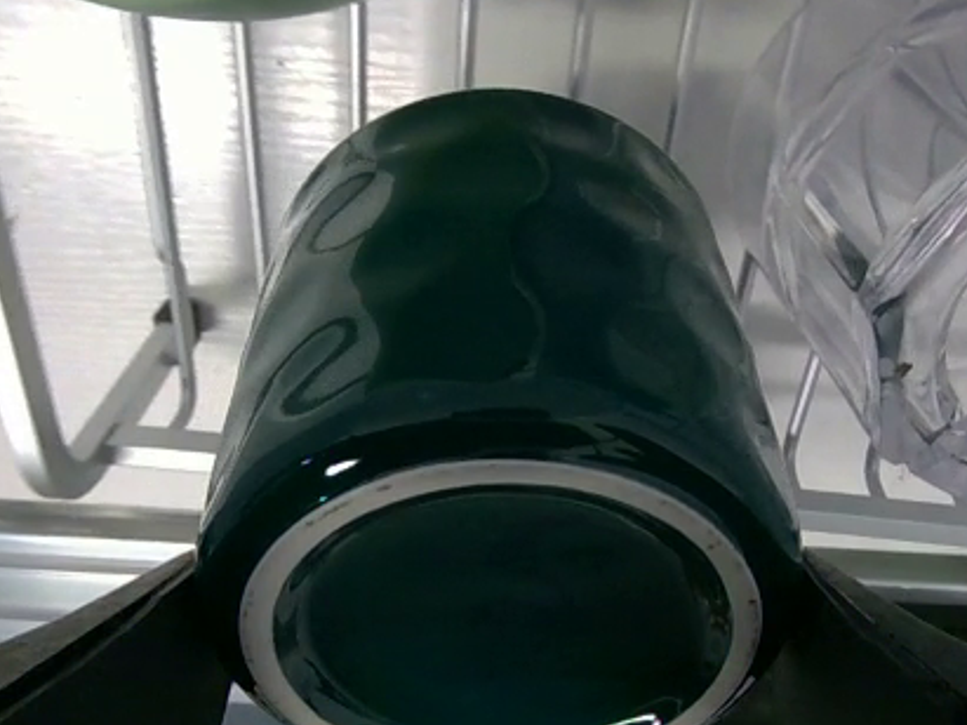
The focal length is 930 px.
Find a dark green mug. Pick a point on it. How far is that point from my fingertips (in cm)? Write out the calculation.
Where the fingertips would meet: pixel (503, 564), depth ≈ 14.9 cm
Dark green mug: pixel (499, 547), depth ≈ 11.3 cm
Ahead = object depth - fingertip depth = 11.3 - 14.9 = -3.6 cm
Right of the fingertips ≈ 0.1 cm
Down from the fingertips ≈ -0.6 cm
Total distance = √(ahead² + right² + down²) = √((-3.6)² + 0.1² + (-0.6)²) = 3.7 cm
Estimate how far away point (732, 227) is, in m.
0.266
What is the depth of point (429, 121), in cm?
14.8
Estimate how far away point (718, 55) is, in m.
0.237
